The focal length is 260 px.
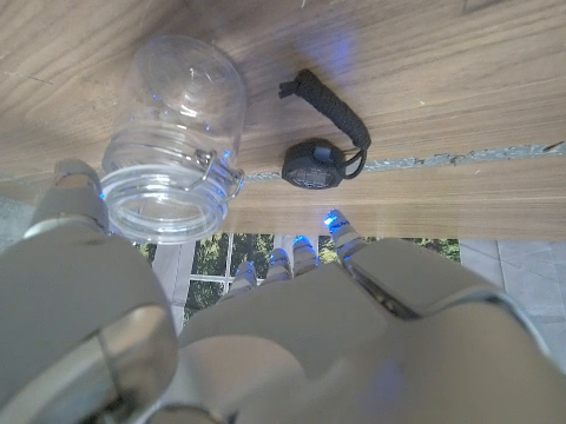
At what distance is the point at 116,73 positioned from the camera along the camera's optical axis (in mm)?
183

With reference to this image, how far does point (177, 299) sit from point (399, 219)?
0.535 metres

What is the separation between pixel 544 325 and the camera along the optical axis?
15.79 inches

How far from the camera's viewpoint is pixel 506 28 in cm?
13.8

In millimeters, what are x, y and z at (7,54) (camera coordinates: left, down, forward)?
(201, -106, 175)

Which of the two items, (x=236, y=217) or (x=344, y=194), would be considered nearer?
(x=344, y=194)

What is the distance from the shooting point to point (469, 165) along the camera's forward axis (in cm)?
24.8

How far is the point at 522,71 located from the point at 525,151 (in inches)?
3.55

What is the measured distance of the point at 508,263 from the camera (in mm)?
428

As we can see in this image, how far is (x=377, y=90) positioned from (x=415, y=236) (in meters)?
0.339

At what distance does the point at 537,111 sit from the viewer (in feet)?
0.606

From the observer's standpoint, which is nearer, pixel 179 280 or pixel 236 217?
pixel 236 217

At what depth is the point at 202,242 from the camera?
65.8 centimetres

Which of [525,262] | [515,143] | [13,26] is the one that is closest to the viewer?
[13,26]

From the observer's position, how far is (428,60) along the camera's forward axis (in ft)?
0.513

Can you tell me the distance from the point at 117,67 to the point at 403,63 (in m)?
0.186

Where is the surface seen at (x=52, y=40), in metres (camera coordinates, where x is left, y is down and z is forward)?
(0.152, -0.104, 0.161)

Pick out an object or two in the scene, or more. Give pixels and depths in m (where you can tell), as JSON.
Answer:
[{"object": "clear jar", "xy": [173, 140]}, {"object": "strap", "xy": [337, 108], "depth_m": 0.183}]
